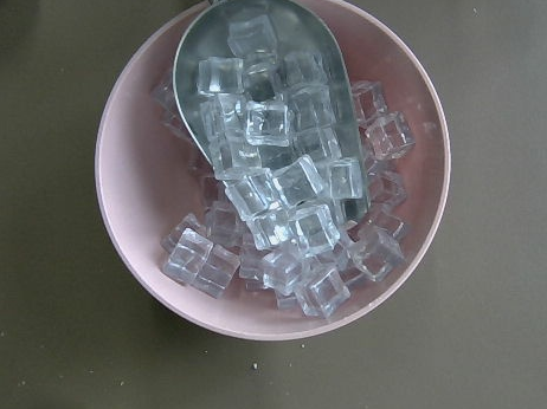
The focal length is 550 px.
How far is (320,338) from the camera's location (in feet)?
1.28

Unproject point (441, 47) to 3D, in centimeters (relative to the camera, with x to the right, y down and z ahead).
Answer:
(12.3, -11.5, 39.8)

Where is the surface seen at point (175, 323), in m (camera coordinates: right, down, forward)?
(-0.071, 0.087, 0.400)

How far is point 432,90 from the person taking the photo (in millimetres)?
300

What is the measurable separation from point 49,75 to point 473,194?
0.33m

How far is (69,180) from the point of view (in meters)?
0.42

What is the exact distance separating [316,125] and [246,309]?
0.12m

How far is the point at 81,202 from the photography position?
1.363ft

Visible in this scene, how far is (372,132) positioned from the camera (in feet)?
1.14

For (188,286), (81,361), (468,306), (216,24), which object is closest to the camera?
(216,24)

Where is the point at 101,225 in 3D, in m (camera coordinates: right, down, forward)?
(-0.128, 0.016, 0.412)

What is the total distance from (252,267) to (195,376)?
11.1 cm

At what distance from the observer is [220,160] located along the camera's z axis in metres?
0.32

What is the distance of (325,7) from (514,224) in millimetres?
202

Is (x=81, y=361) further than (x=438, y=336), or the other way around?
(x=81, y=361)

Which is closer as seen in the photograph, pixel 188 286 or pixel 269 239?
pixel 269 239

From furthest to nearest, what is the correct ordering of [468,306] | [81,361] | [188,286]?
[81,361]
[468,306]
[188,286]

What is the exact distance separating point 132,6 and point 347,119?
0.22m

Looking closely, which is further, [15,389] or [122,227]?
[15,389]

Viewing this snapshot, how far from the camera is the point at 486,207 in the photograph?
38.5 centimetres

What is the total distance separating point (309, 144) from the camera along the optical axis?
31.3 cm

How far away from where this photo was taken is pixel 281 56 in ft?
1.05

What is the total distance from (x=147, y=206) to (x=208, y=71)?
94mm
